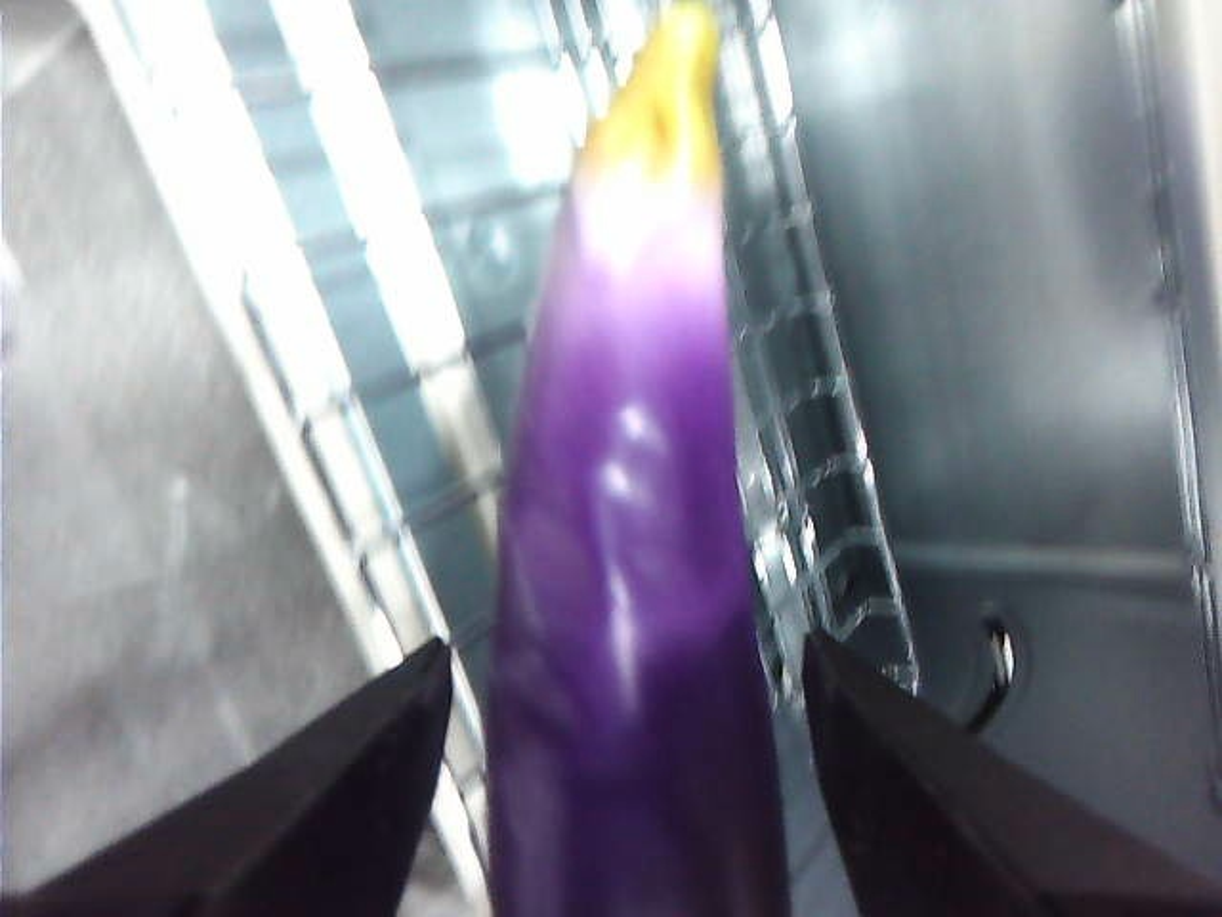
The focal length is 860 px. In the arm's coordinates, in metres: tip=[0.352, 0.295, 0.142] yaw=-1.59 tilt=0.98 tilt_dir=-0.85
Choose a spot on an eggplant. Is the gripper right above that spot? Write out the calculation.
Eggplant: pixel (631, 572)
Where the gripper would land: (249, 654)
Gap right in the image: about -0.021 m, after correcting for the viewing angle (in raw pixels, the point is right of the landing spot)
Gap up in the image: about 0.011 m
Image right, in the arm's axes = (cos(yaw), sin(yaw)) = (cos(-1.59), sin(-1.59)) = (-0.019, -1.000)
Image up, in the arm's axes = (-sin(yaw), cos(yaw)) = (1.000, -0.019)
Move = gap right * image right + gap up * image up = -0.021 * (-0.019, -1.000) + 0.011 * (1.000, -0.019) = (0.011, 0.021) m
Target = tip + move = (0.352, 0.295) + (0.011, 0.021) = (0.363, 0.316) m
Length of the move = sqrt(0.011^2 + 0.021^2) = 0.024 m
Lined up (within 0.02 m)? 0.024 >= 0.02, so no
